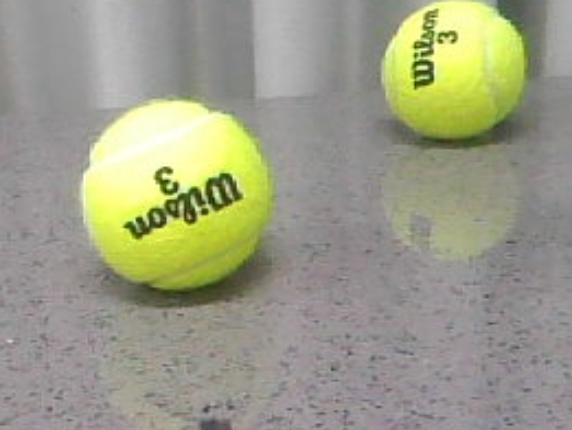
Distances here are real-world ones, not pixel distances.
Operator: I'd like to know the distance between pixel (193, 224) and pixel (421, 167). Round it. Reply in plain English.
Robot: The actual distance between pixel (193, 224) and pixel (421, 167) is close to 18 centimetres.
Operator: Who's farther from the camera here, pixel (220, 345) or pixel (421, 167)? Reply in plain English.
Robot: Of pixel (220, 345) and pixel (421, 167), the more distant from the viewpoint is pixel (421, 167).
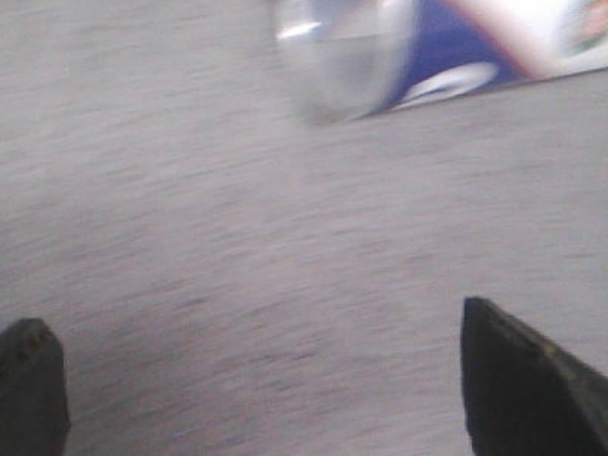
Operator: I'd like to know the distance between pixel (441, 421) and pixel (540, 418). Round it. Reply in plain English.
Robot: The actual distance between pixel (441, 421) and pixel (540, 418) is close to 19 centimetres.
Operator: Who's farther from the camera here, pixel (59, 222) or pixel (389, 285)? Reply in plain English.
Robot: Of pixel (59, 222) and pixel (389, 285), the more distant from the viewpoint is pixel (389, 285).
